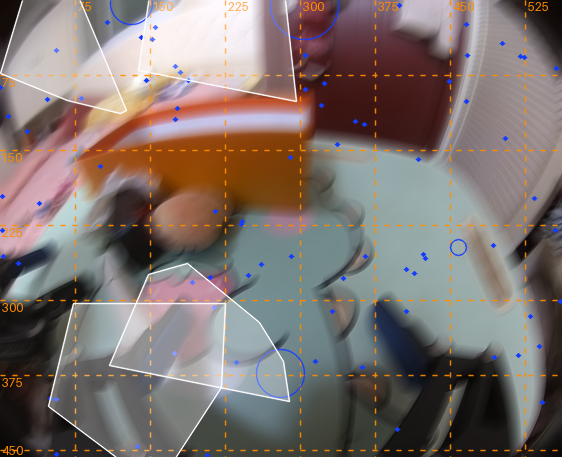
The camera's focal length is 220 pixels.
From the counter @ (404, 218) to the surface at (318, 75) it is 715 mm.
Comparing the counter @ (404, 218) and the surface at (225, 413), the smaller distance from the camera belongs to the surface at (225, 413).
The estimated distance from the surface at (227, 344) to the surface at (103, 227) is 137 mm.
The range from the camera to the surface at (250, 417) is 76 mm.
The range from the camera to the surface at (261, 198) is 161 mm.
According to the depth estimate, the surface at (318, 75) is 605 mm from the camera.
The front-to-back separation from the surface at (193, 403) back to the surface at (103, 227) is 56 mm.
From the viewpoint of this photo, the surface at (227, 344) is 103 mm away.
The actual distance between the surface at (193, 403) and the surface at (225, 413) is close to 17 mm.
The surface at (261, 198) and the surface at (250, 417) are 143 mm apart.
